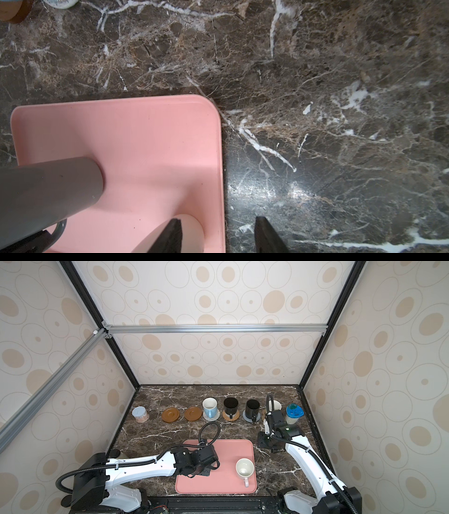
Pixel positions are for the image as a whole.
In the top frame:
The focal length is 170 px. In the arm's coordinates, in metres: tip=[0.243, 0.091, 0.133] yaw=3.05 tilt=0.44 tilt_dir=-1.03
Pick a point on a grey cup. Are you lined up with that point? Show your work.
Grey cup: pixel (38, 196)
Going straight down, the gripper lands at: (242, 161)
Error right in the picture ≈ -0.210 m
Error up in the picture ≈ -0.024 m
Picture right, in the arm's axes = (cos(yaw), sin(yaw)) = (cos(3.05), sin(3.05)) = (-0.996, 0.091)
Picture up, in the arm's axes = (-sin(yaw), cos(yaw)) = (-0.091, -0.996)
Move = error right × picture right + error up × picture up = -0.210 × (-0.996, 0.091) + (-0.024) × (-0.091, -0.996) = (0.211, 0.005) m
Goal = tip + move = (0.243, 0.091) + (0.211, 0.005) = (0.454, 0.096) m
Distance to move = √(0.211² + 0.005²) = 0.211 m
Lined up (within 0.02 m)? 0.211 ≥ 0.02, so no
